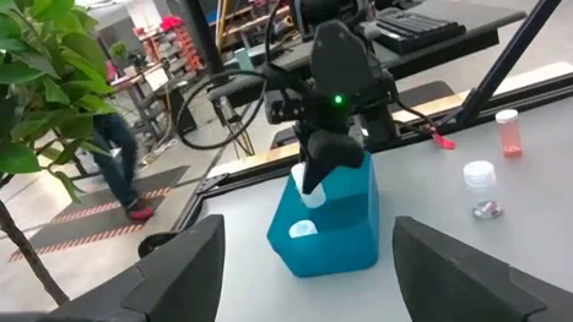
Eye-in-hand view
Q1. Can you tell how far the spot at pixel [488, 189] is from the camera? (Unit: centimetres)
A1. 44.8 centimetres

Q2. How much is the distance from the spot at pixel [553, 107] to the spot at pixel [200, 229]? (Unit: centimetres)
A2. 67.4 centimetres

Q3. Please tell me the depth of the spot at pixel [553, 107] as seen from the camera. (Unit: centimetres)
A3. 60.9 centimetres

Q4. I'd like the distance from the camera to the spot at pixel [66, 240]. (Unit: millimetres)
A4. 3145 millimetres

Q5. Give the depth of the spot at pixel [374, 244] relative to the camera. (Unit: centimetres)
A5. 45.0 centimetres

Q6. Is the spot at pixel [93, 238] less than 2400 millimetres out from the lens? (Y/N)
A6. N

